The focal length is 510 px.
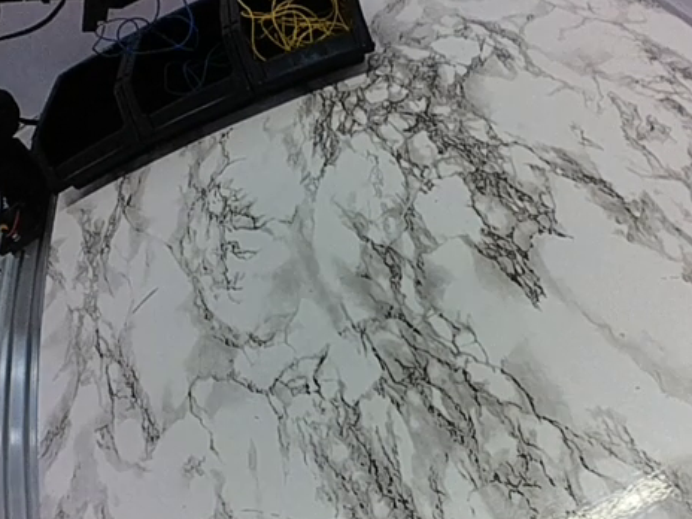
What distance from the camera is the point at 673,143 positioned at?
33.4 cm

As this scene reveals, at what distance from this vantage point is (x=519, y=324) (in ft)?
0.956

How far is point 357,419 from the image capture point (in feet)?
0.942

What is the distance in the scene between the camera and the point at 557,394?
26.1 centimetres

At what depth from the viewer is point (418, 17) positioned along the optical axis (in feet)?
1.717

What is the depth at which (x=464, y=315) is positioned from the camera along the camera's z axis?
0.306 meters

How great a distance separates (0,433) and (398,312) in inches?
14.08

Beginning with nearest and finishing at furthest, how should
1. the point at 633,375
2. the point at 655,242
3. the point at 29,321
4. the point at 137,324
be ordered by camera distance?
the point at 633,375 → the point at 655,242 → the point at 137,324 → the point at 29,321

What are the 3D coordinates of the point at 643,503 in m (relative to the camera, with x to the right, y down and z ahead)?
(0.152, 0.124, 0.212)

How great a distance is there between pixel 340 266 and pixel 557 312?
147 mm

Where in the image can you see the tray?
(211, 51)

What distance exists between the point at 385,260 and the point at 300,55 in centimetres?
23.5

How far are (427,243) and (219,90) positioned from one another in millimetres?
262

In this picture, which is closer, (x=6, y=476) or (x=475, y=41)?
(x=6, y=476)

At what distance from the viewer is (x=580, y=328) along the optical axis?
0.279m

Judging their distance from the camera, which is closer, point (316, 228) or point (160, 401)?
point (160, 401)

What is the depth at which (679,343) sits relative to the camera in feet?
0.831

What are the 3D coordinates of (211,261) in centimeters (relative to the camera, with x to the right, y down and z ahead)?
(-10.5, 0.1, 39.3)
